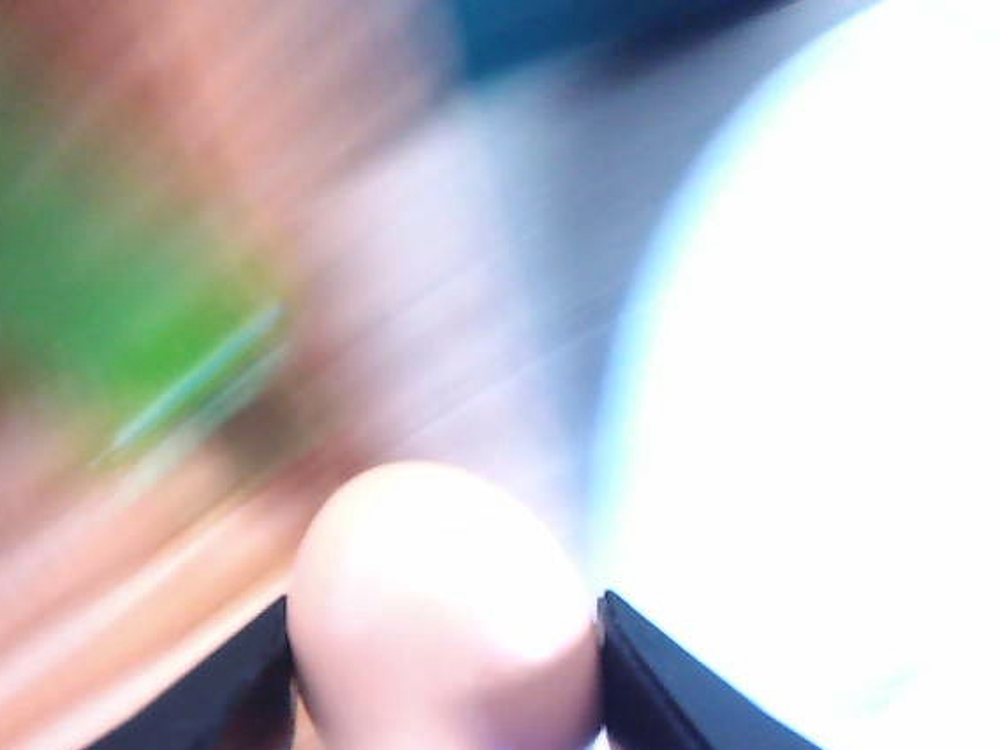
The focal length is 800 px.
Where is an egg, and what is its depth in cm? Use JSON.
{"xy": [448, 641], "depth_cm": 9.1}
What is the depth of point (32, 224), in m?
0.17
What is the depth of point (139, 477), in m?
0.19
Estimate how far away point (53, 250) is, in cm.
17.7
